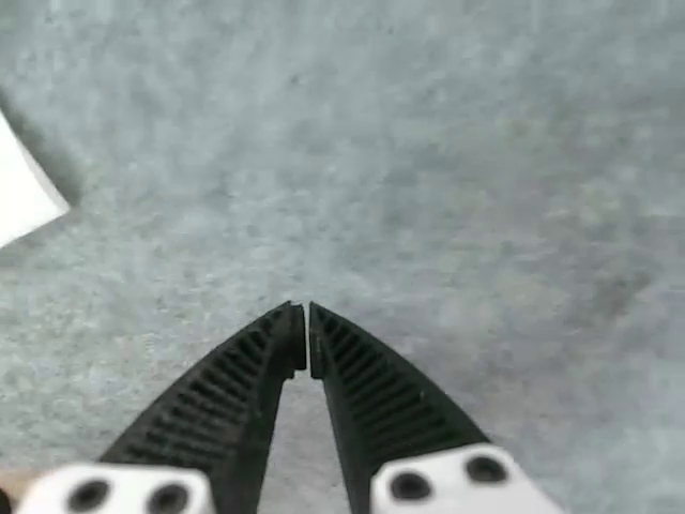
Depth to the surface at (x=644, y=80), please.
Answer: 12.9cm
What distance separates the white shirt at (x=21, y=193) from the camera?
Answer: 13.6cm
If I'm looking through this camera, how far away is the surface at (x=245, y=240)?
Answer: 14.3cm
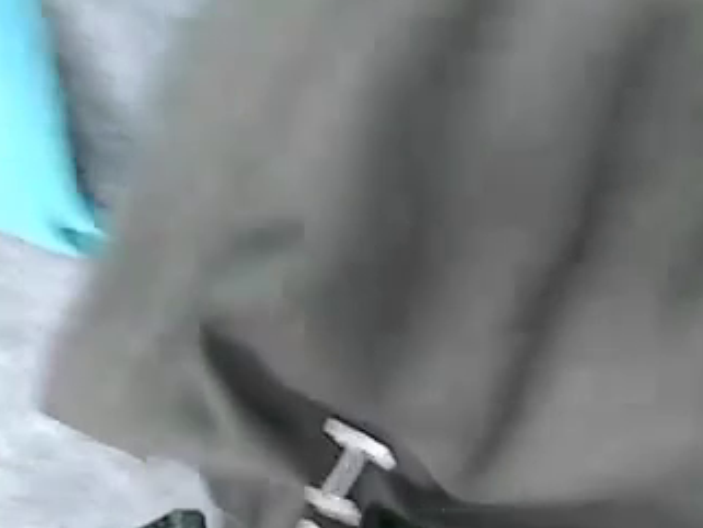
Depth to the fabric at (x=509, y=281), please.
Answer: 15.8cm
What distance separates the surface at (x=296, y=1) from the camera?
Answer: 14.5cm
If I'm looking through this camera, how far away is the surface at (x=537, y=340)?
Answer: 16.3cm
